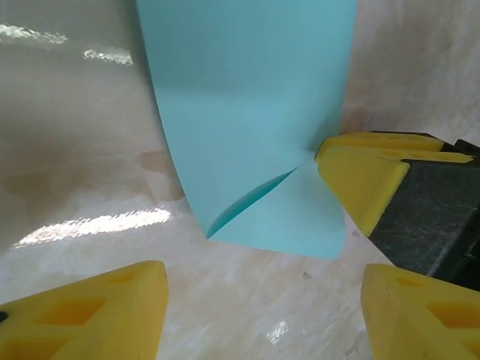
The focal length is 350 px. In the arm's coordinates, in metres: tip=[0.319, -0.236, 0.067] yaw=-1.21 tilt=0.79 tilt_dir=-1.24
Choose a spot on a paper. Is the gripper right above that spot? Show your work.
Paper: at (247, 22)
Going straight down, the gripper lands at: (165, 201)
Error right in the image ≈ 0.039 m
Error up in the image ≈ 0.059 m
Image right, in the arm's axes = (cos(yaw), sin(yaw)) = (cos(-1.21), sin(-1.21)) = (0.353, -0.936)
Image up, in the arm's axes = (-sin(yaw), cos(yaw)) = (0.936, 0.353)
Move = error right × image right + error up × image up = 0.039 × (0.353, -0.936) + 0.059 × (0.936, 0.353) = (0.069, -0.016) m
New position = tip + move = (0.319, -0.236) + (0.069, -0.016) = (0.388, -0.252) m
Distance to move = √(0.069² + (-0.016)²) = 0.071 m
Lined up (within 0.02 m)? 0.071 ≥ 0.02, so no
